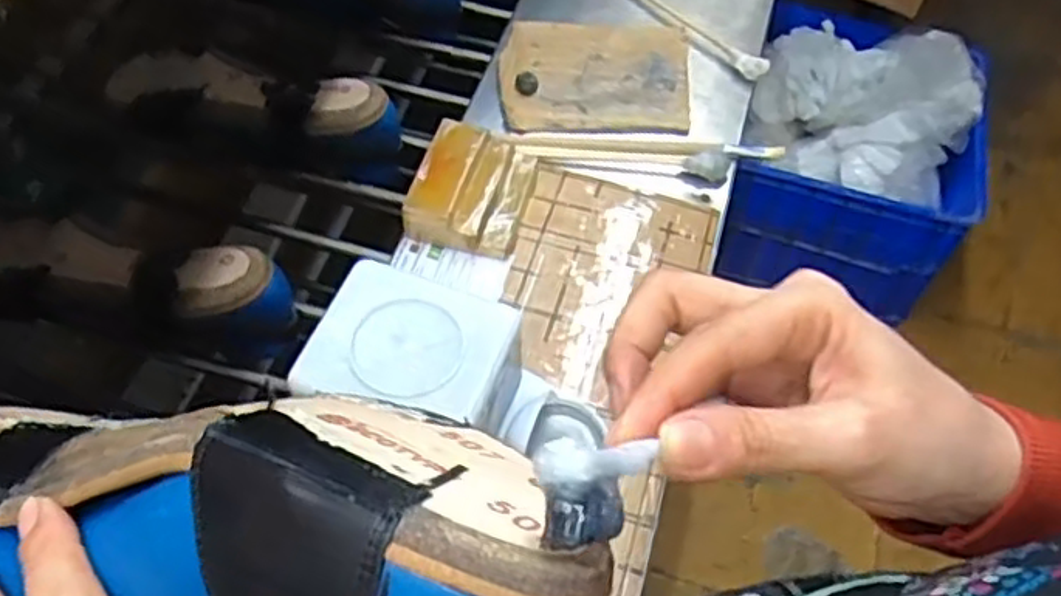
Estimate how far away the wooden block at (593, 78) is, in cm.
78.8
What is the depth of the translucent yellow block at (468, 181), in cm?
67.8
